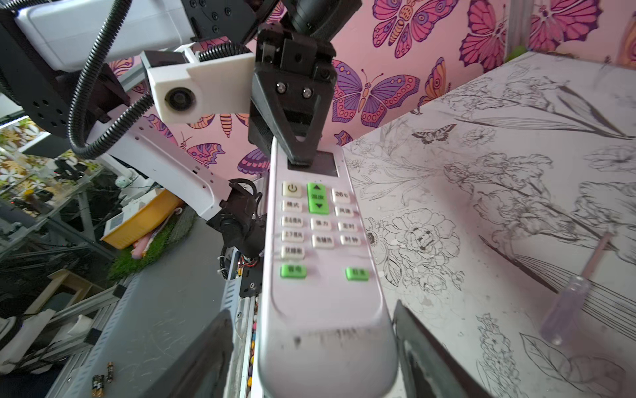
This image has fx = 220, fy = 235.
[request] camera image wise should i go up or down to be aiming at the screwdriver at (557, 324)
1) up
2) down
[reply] 2
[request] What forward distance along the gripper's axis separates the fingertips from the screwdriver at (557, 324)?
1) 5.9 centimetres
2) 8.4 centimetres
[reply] 2
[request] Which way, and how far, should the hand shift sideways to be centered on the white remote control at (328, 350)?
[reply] 0.7 centimetres to the right
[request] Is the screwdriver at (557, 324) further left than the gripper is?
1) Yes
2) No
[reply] 2
